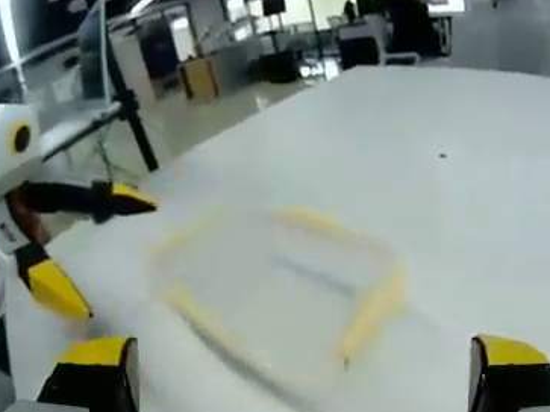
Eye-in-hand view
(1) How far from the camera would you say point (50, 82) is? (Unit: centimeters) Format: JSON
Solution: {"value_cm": 416.5}
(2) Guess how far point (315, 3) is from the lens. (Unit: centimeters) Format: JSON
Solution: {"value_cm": 444.5}
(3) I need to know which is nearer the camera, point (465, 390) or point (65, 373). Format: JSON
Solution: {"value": "point (65, 373)"}
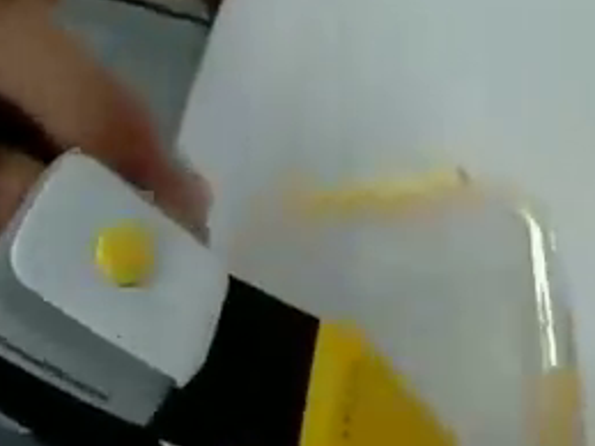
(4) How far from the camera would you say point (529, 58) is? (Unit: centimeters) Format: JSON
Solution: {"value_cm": 22.2}
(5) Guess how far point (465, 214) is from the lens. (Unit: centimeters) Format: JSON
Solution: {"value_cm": 21.1}
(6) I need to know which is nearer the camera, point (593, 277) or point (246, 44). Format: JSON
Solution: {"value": "point (593, 277)"}
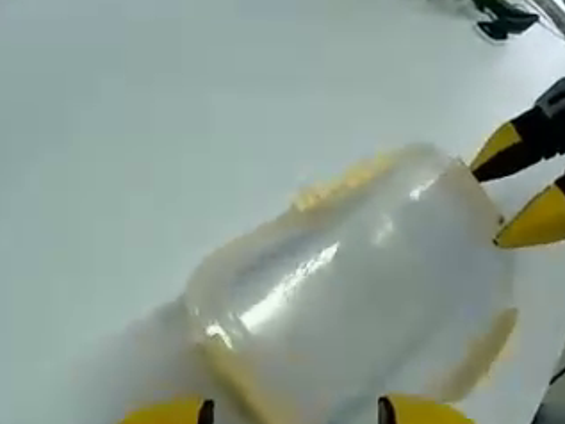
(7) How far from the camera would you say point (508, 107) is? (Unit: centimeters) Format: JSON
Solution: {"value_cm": 45.6}
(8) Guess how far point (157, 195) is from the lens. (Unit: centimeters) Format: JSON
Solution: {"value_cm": 21.6}
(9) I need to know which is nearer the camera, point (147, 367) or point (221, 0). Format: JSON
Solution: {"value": "point (147, 367)"}
